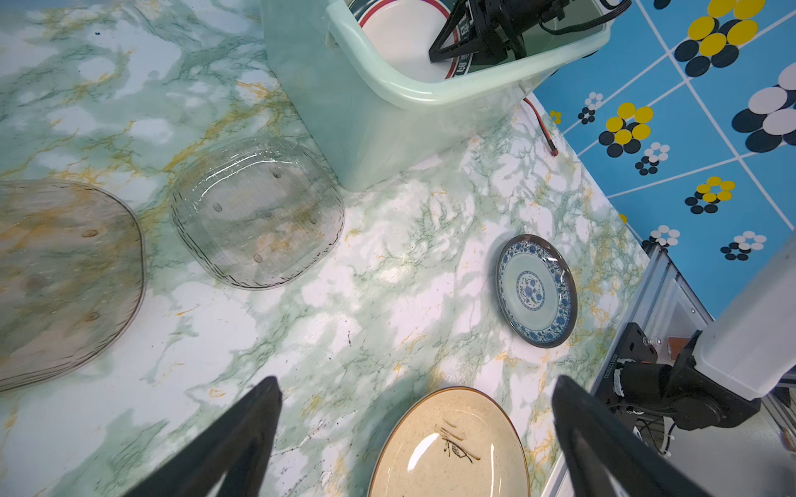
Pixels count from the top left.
After a 10 inches push forward along its pointing axis, is the end effector still shy of the cream plate @ (452, 451)? Write 1 for yes and 0 for no.
0
Which horizontal and vertical shift centers the end effector on the cream plate @ (452, 451)? Round it.
2 inches to the right and 10 inches down
Which direction along the image's vertical axis must the gripper shift to point at the mint-green plastic bin @ (382, 119)?
Up
How far ahead of the fingertips, along the approach axis, is the blue-white plate @ (537, 295)? Round it.
11 inches
How big is the sideways gap from the hand to the blue-white plate @ (537, 295), and which way? Round it.
8 inches to the right
The mint-green plastic bin @ (382, 119) sits on which side of the fingers, left or right?
Left
From the tips of the fingers, how far forward along the approach axis is the mint-green plastic bin @ (382, 119)? Round it.
6 inches
